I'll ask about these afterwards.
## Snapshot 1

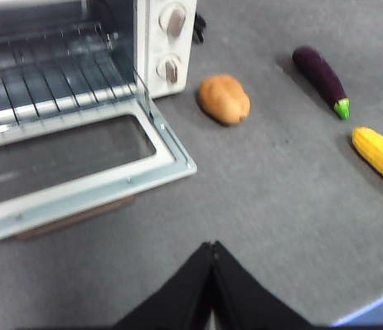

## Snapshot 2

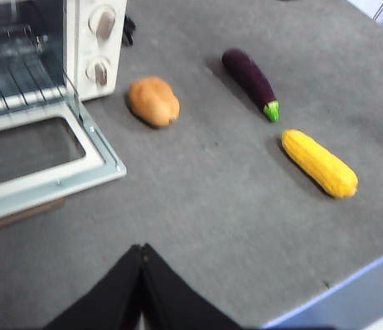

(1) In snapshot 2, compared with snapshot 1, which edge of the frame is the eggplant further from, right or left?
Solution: right
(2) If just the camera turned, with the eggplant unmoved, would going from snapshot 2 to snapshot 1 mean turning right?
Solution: no
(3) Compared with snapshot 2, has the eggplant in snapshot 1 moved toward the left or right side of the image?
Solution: right
